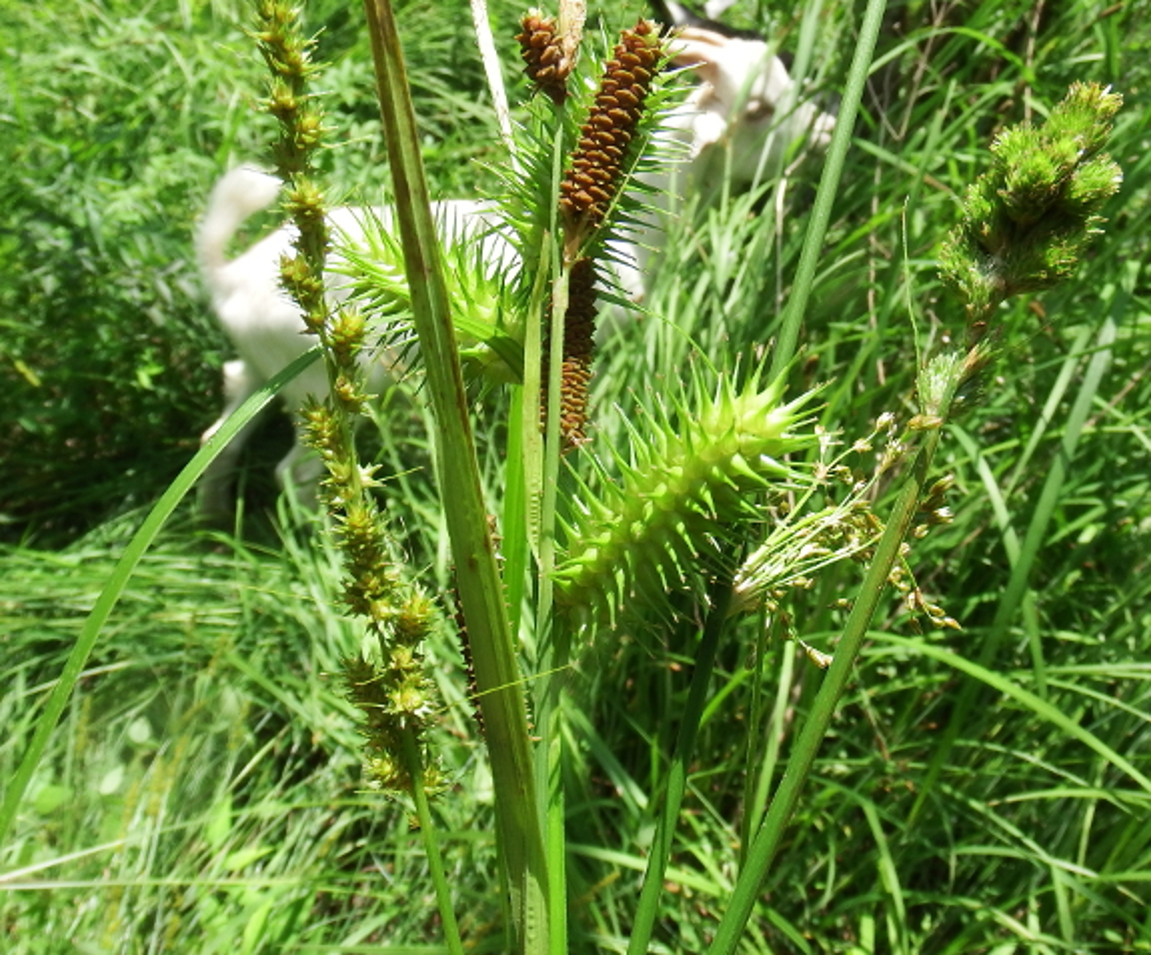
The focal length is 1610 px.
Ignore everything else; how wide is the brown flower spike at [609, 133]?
0.4in
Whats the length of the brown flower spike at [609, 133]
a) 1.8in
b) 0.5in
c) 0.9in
a
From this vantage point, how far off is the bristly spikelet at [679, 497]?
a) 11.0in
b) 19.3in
a
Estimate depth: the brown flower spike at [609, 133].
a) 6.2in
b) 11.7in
b
